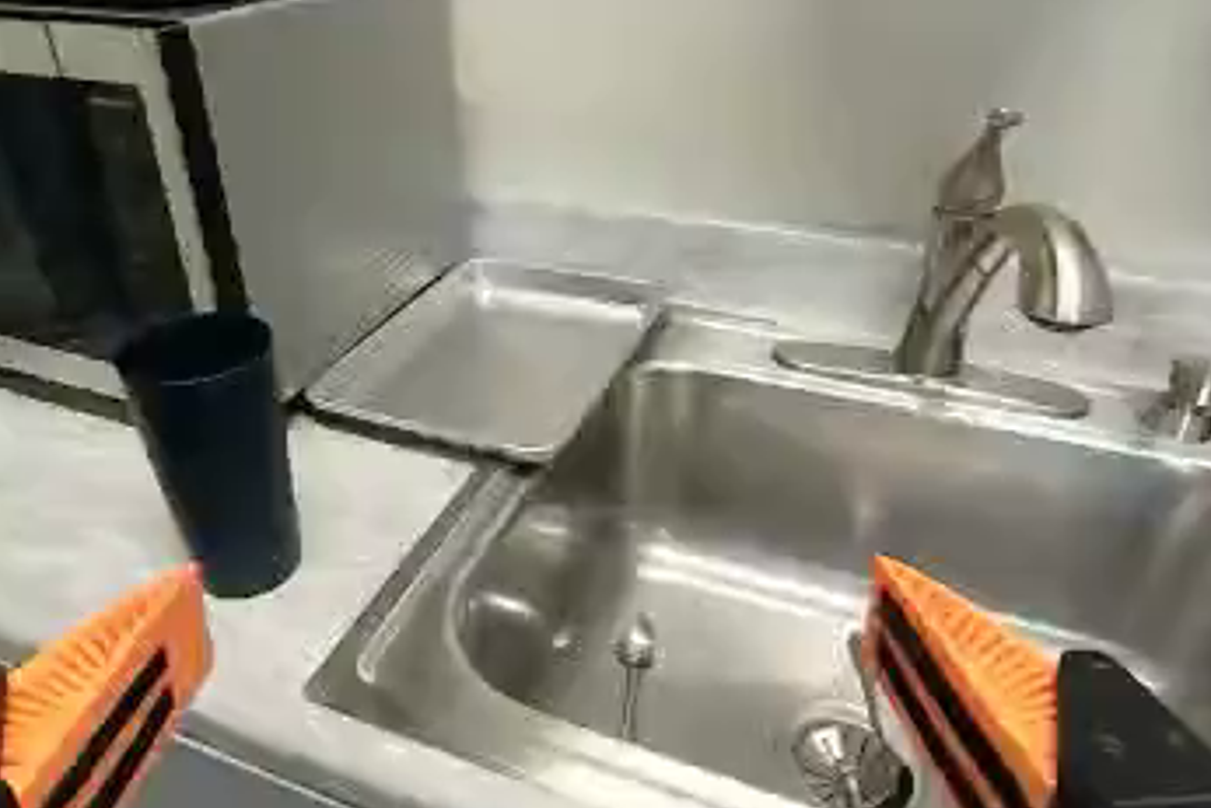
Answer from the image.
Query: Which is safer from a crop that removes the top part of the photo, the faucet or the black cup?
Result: The black cup
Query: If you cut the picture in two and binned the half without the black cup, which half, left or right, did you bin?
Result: Right
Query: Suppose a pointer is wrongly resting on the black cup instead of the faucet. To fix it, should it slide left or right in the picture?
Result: Right
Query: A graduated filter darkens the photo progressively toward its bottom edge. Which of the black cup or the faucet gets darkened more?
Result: The black cup
